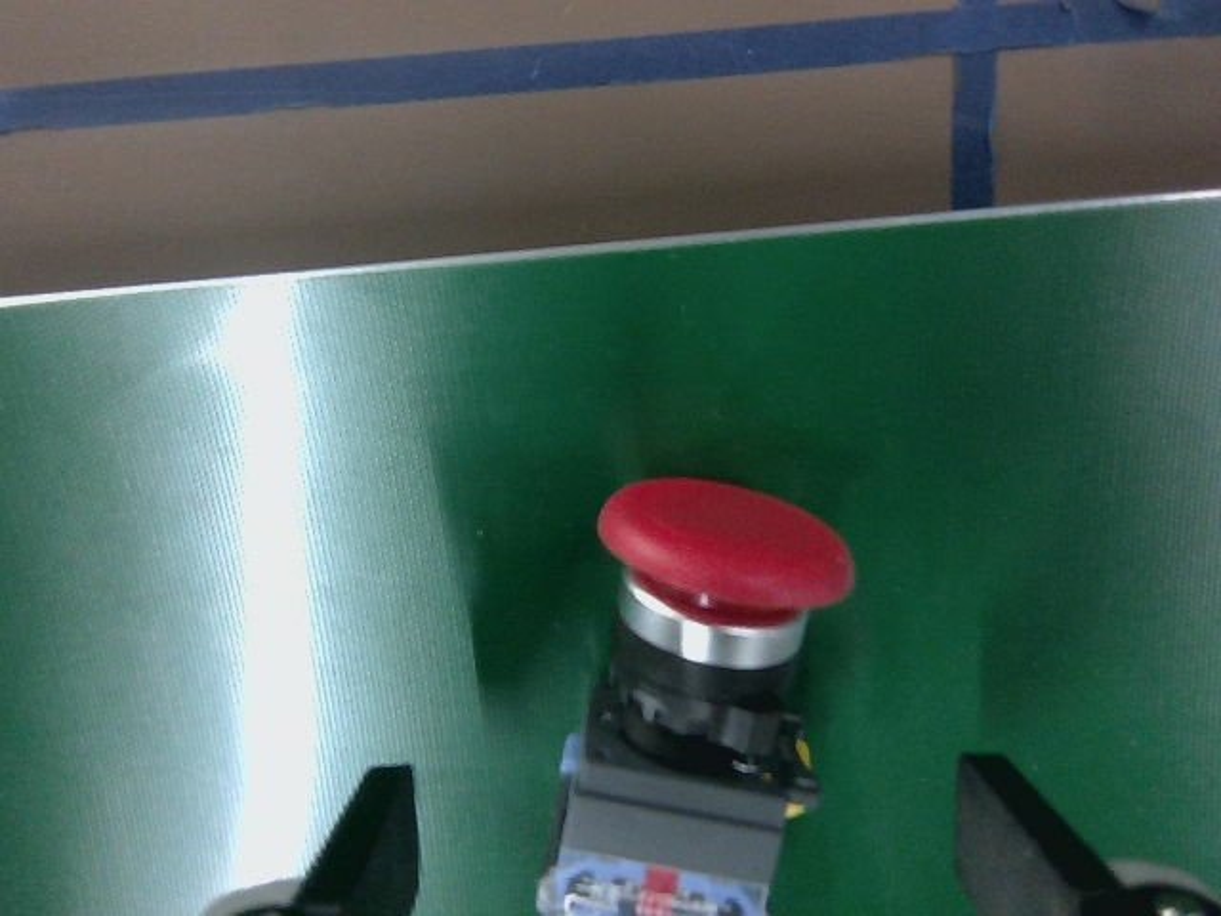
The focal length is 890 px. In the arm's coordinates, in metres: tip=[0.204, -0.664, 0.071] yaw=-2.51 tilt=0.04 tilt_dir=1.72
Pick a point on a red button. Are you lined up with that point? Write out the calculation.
Red button: at (748, 554)
Where the gripper would land: (679, 777)
Offset right in the picture ≈ 0.011 m
Offset up in the picture ≈ 0.045 m
Picture right, in the arm's axes = (cos(yaw), sin(yaw)) = (cos(-2.51), sin(-2.51)) = (-0.807, -0.590)
Picture up, in the arm's axes = (-sin(yaw), cos(yaw)) = (0.590, -0.807)
Move = offset right × picture right + offset up × picture up = 0.011 × (-0.807, -0.590) + 0.045 × (0.590, -0.807) = (0.018, -0.043) m
New position = tip + move = (0.204, -0.664) + (0.018, -0.043) = (0.222, -0.707) m
Length of the move = √(0.018² + (-0.043)²) = 0.047 m
Lined up (within 0.02 m)? 0.047 ≥ 0.02, so no
